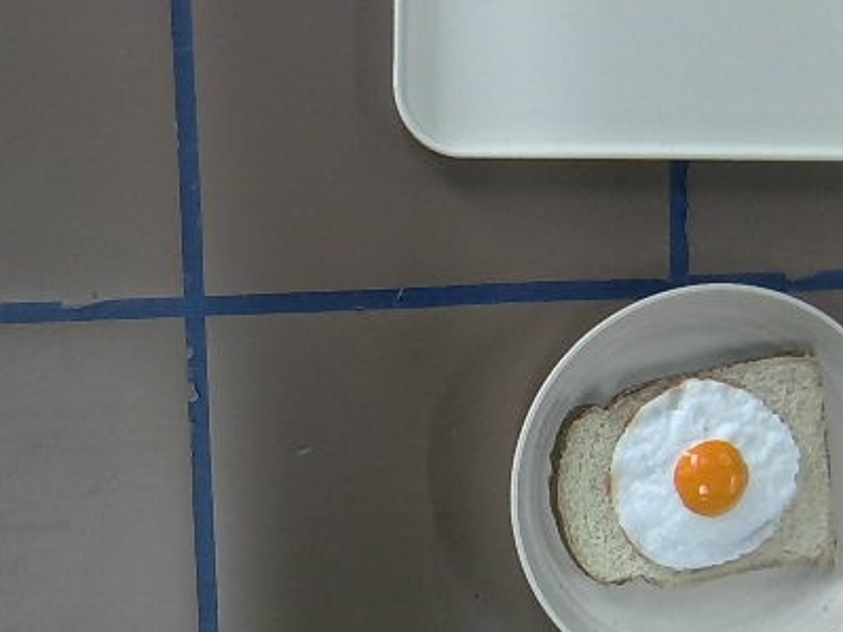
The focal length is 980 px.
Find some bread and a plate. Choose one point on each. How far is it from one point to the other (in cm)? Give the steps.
Bread: at (784, 381), depth ≈ 47.6 cm
Plate: at (742, 628), depth ≈ 49.7 cm
Difference across the image ≈ 12.5 cm
Depth difference = 49.7 - 47.6 = 2.1 cm
Straight-line distance = √(difference across the image² + depth difference²) = √(12.5² + 2.1²) = 12.7 cm
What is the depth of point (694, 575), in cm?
48.5
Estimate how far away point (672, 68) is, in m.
0.475
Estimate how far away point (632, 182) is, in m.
0.482
